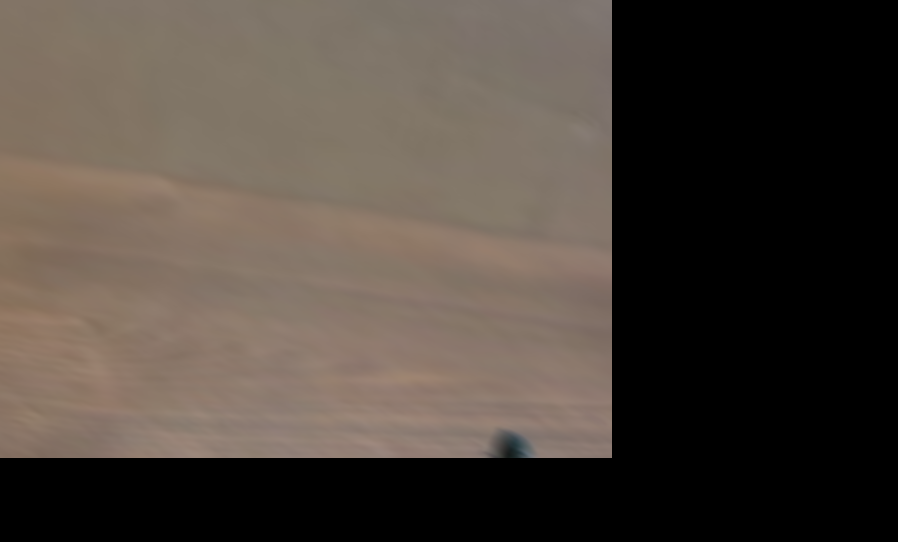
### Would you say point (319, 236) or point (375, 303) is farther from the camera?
point (319, 236)

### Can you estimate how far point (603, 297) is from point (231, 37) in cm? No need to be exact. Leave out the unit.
40

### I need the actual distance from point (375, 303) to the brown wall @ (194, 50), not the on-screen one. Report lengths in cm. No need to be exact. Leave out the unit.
28

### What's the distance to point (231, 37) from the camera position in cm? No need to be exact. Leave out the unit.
57

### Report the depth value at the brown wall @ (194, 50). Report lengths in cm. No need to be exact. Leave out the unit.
57

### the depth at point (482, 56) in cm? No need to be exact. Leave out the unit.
60

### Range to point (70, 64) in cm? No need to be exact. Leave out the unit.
57

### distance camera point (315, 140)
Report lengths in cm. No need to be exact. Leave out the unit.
62

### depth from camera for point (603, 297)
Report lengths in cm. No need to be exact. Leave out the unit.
58

